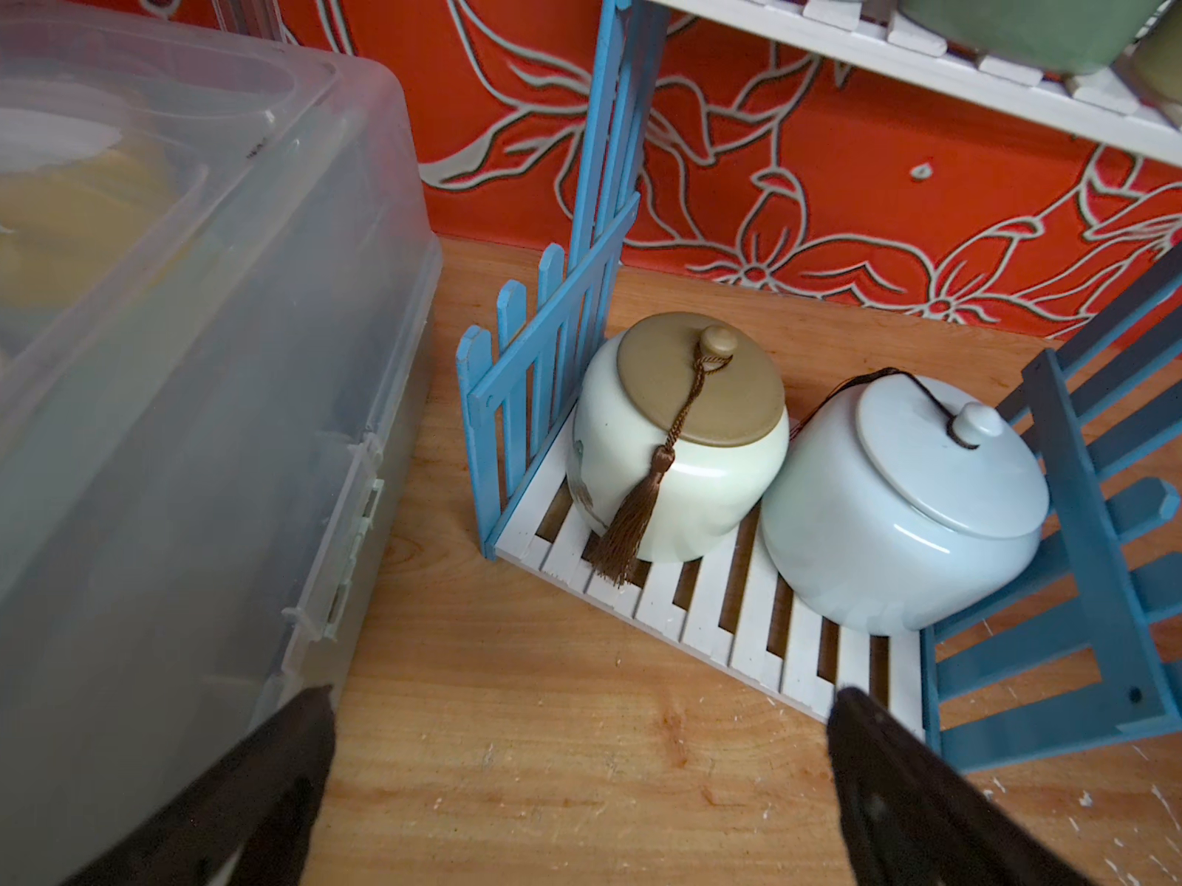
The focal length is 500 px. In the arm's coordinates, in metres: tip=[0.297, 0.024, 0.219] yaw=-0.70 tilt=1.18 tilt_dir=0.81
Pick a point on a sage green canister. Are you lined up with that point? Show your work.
Sage green canister: at (1057, 35)
Going straight down, the gripper lands at: (516, 817)
Offset right in the picture ~ 0.146 m
Offset up in the picture ~ 0.169 m
Picture right, in the arm's axes = (cos(yaw), sin(yaw)) = (cos(-0.70), sin(-0.70)) = (0.765, -0.644)
Picture up, in the arm's axes = (-sin(yaw), cos(yaw)) = (0.644, 0.765)
Move = offset right * picture right + offset up * picture up = 0.146 * (0.765, -0.644) + 0.169 * (0.644, 0.765) = (0.221, 0.035) m
Goal = tip + move = (0.297, 0.024) + (0.221, 0.035) = (0.518, 0.059) m
Length of the move = sqrt(0.221**2 + 0.035**2) = 0.224 m
Lined up (within 0.02 m)? 0.224 >= 0.02, so no
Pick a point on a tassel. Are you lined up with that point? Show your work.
Tassel: at (614, 558)
Going straight down, the gripper lands at: (516, 817)
Offset right in the picture ~ 0.048 m
Offset up in the picture ~ 0.114 m
Picture right, in the arm's axes = (cos(yaw), sin(yaw)) = (cos(-0.70), sin(-0.70)) = (0.765, -0.644)
Picture up, in the arm's axes = (-sin(yaw), cos(yaw)) = (0.644, 0.765)
Move = offset right * picture right + offset up * picture up = 0.048 * (0.765, -0.644) + 0.114 * (0.644, 0.765) = (0.110, 0.056) m
Goal = tip + move = (0.297, 0.024) + (0.110, 0.056) = (0.407, 0.080) m
Length of the move = sqrt(0.110**2 + 0.056**2) = 0.123 m
Lined up (within 0.02 m)? 0.123 >= 0.02, so no
